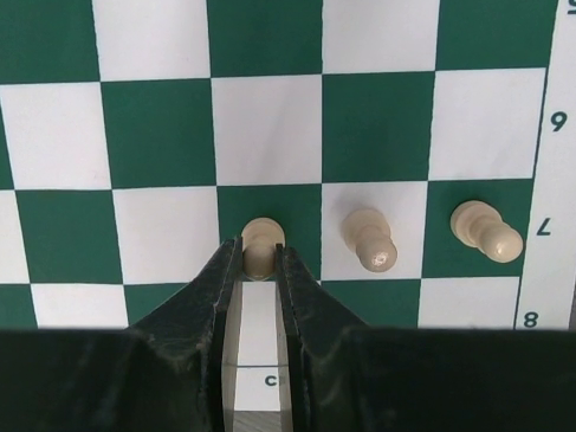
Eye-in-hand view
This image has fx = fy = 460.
larger camera distance the point at (151,62) or the point at (486,355):
point at (151,62)
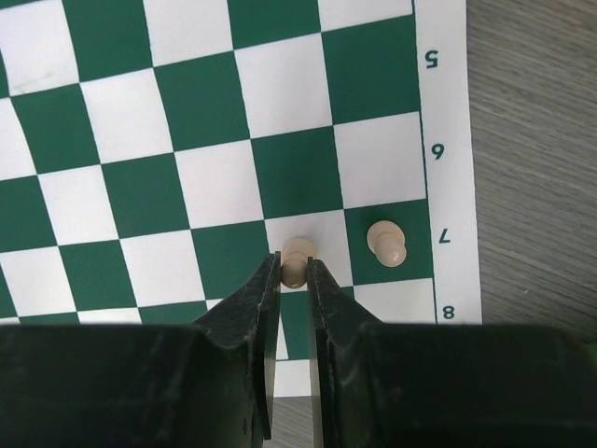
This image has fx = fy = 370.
larger camera distance the point at (53,127) or the point at (495,21):
point at (53,127)
